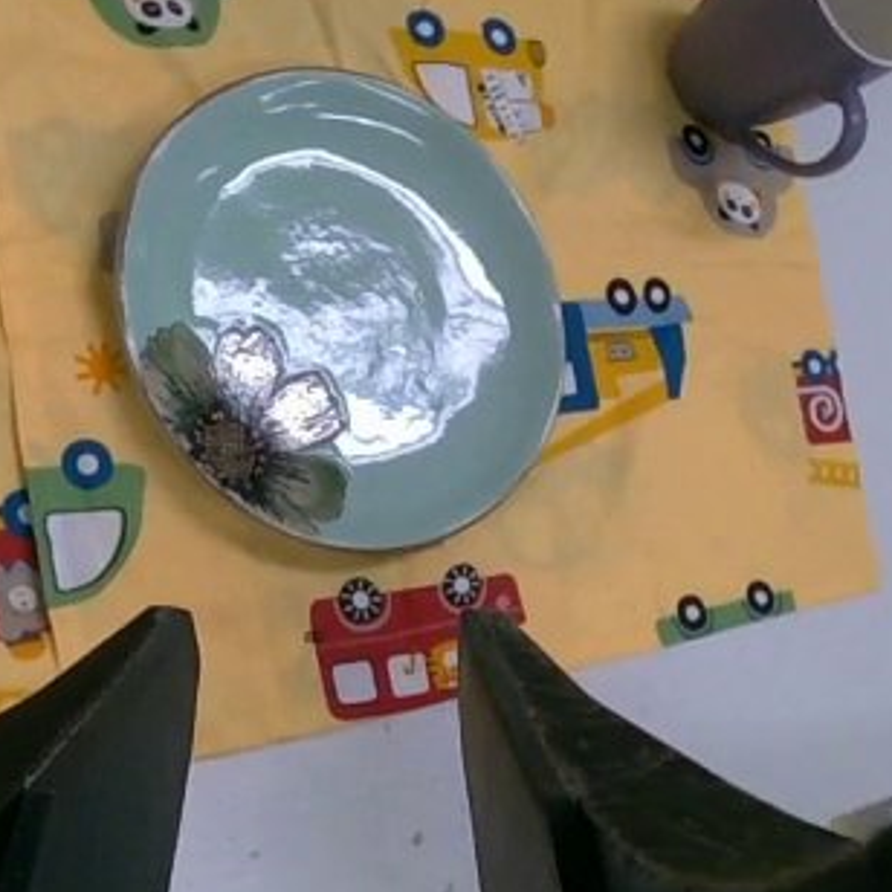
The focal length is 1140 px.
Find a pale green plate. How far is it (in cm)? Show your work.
Position in the image: (386, 273)
Edge pixels: (191, 111), (492, 512)
Size in pixels = sqrt((492 - 191)^2 + (512 - 111)^2) = 501 px
Real size: about 19.7 cm
Distance from the camera = focal length * real size / size in pixels = 1140 * 19.7 / 501 = 44.8 cm
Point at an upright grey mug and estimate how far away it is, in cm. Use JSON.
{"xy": [792, 27], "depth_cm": 50.0}
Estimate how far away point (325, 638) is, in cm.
44.9
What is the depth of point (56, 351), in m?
0.412
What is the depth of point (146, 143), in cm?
43.8
